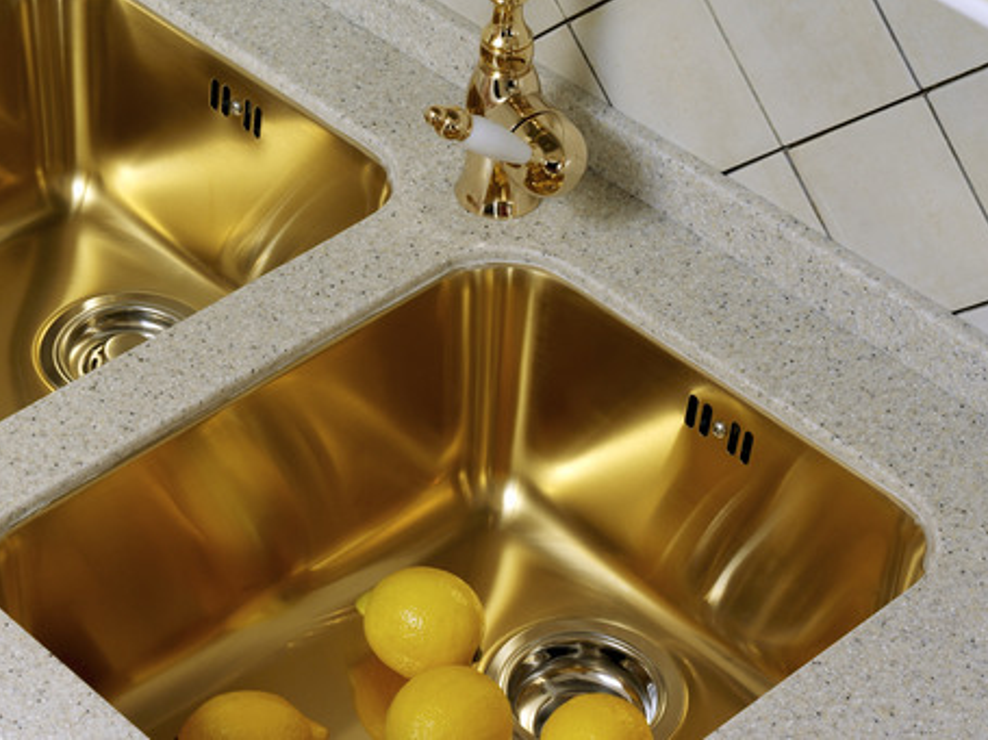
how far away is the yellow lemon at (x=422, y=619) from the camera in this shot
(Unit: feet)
6.0 feet, roughly.
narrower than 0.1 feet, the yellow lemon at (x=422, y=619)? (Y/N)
N
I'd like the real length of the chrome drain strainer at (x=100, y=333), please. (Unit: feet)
Around 0.3 feet long.
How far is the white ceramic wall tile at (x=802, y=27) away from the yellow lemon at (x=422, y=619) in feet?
Approximately 1.3 feet.
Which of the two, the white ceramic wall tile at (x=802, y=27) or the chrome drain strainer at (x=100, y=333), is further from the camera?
I think the chrome drain strainer.
